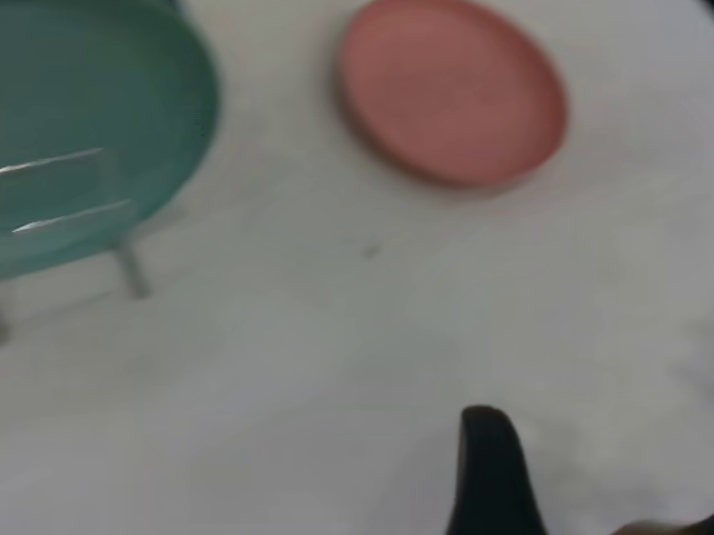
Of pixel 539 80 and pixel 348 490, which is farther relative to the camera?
pixel 539 80

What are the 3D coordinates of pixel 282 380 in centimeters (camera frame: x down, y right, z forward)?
(7.0, -4.6, 46.9)

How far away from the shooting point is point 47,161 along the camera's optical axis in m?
0.42

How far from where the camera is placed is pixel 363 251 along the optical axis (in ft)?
1.77

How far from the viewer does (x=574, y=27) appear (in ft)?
2.48

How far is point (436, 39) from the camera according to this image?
67.5cm

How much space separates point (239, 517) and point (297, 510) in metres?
0.03

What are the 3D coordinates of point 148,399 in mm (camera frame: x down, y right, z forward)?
(76, -121, 439)

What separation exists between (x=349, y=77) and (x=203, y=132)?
0.19m

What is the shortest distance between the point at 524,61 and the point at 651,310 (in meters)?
0.25

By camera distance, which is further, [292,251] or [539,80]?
[539,80]

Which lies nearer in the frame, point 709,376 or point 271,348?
point 271,348

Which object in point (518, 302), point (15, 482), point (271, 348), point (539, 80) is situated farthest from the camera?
point (539, 80)

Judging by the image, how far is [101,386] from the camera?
0.43m

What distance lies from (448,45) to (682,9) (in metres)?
0.32

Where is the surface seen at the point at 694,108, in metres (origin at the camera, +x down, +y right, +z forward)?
(-0.153, 0.325, 0.745)

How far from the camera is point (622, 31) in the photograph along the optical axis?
0.78 metres

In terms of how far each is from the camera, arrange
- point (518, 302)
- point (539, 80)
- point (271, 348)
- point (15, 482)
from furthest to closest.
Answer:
point (539, 80) > point (518, 302) > point (271, 348) > point (15, 482)

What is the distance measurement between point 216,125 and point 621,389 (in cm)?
33.3

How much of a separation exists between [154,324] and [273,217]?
11.7 cm

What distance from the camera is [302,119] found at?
0.59 metres

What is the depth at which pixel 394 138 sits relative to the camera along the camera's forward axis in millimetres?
599

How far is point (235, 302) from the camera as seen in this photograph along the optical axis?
488 millimetres
